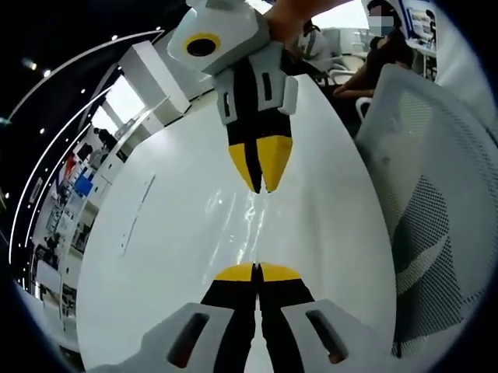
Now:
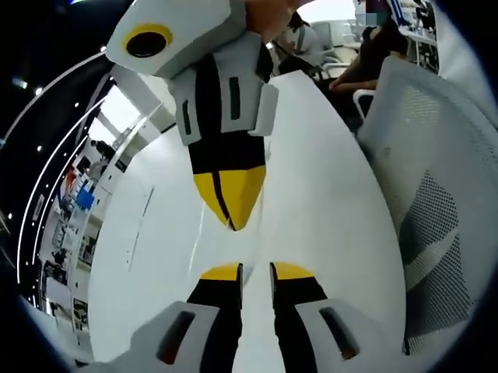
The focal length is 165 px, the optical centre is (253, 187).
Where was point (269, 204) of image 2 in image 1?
hidden
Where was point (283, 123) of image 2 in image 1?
hidden
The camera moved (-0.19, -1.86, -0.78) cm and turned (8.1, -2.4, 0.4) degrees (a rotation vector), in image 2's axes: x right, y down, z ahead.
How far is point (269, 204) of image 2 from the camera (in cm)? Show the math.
In image 1: hidden, so can't triangulate
Depth ~ 31.7 cm
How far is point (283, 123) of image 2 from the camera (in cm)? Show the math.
In image 1: hidden, so can't triangulate
Depth ~ 54.4 cm
